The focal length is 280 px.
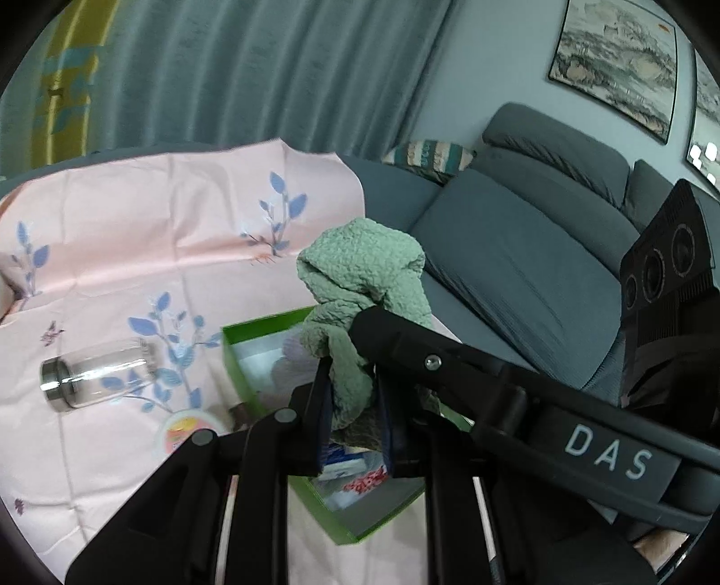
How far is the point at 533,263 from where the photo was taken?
59.7 cm

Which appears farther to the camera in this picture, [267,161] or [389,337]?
[267,161]

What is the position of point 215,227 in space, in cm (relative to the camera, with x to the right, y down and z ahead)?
(-28.3, -13.2, 47.5)

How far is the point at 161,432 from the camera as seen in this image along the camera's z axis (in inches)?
5.88

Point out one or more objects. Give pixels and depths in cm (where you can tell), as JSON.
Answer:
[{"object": "pink floral sheet", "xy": [117, 251]}, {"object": "green textured cloth", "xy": [364, 279], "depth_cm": 10.9}, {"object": "clear glass jar", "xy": [94, 373]}, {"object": "striped cushion", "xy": [428, 155], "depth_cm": 87.7}, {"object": "green box", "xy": [234, 360], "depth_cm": 26.3}, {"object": "round lidded tub", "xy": [189, 432]}]

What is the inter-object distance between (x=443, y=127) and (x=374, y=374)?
1.329m

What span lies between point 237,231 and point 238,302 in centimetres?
16.7

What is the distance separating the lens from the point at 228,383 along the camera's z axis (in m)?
0.304

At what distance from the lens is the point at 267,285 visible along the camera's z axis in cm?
47.7

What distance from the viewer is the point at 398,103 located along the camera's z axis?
3.427ft

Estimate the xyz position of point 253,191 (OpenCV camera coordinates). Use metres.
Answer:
(-0.215, -0.208, 0.497)

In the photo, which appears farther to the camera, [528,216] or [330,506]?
[528,216]

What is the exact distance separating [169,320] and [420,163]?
0.899 meters

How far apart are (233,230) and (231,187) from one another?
0.090m

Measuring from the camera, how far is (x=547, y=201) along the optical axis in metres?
0.639

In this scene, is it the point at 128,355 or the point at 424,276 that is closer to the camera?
the point at 128,355

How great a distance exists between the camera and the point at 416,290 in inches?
4.36

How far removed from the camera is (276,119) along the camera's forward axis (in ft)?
2.672
